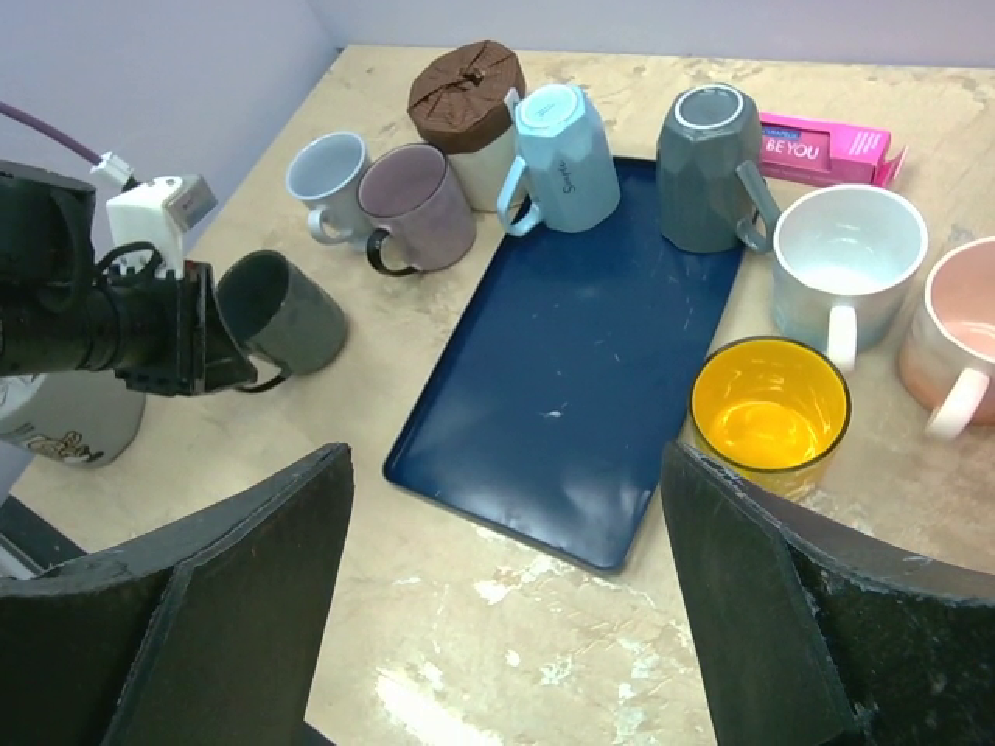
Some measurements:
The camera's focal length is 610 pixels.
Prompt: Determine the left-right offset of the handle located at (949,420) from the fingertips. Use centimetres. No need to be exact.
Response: 24 centimetres to the right

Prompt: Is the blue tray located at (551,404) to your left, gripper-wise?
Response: no

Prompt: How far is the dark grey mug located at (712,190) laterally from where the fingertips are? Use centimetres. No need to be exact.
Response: 15 centimetres to the right

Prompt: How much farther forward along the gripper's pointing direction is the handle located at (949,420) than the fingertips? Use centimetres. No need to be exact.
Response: 11 centimetres

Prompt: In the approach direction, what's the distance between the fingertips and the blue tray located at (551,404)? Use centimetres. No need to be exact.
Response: 22 centimetres

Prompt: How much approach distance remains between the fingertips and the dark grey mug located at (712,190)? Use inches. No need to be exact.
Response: 13 inches

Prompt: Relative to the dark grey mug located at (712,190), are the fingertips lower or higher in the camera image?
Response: lower

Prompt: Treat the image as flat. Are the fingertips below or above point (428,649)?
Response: above

